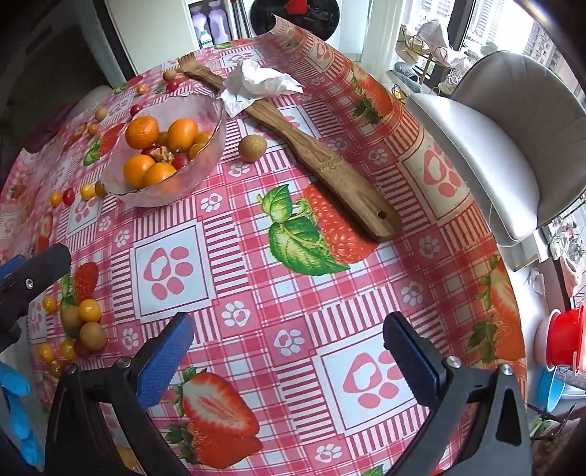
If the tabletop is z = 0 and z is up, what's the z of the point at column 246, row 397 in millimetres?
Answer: 0 millimeters
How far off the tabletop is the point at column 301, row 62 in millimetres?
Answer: 17 millimeters
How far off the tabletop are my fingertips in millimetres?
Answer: 17 millimeters
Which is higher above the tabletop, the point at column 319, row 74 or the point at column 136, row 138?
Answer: The point at column 136, row 138
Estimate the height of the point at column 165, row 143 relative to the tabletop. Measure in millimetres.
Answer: 30 millimeters
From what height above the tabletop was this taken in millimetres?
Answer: 151 millimeters
